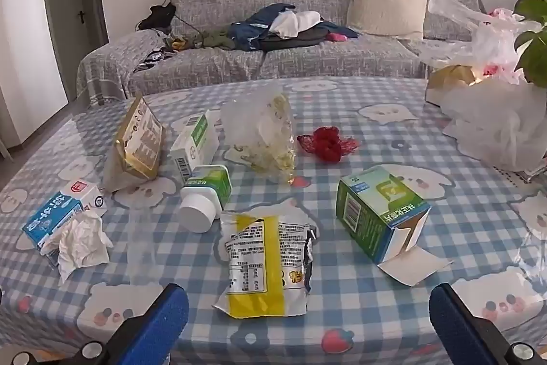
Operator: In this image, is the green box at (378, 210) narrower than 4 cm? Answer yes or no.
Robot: no
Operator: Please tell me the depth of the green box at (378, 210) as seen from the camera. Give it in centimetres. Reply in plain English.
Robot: That's 24.2 cm.
